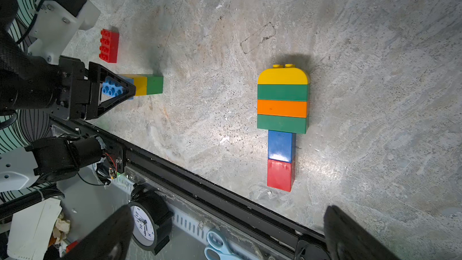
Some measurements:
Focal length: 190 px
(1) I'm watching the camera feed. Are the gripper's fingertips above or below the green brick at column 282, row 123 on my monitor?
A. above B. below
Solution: B
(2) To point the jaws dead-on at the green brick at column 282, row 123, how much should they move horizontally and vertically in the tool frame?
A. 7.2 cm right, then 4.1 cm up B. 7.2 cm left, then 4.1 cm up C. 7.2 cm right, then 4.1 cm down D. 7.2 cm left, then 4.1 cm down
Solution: C
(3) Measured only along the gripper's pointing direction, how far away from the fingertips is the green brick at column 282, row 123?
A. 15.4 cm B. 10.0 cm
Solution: A
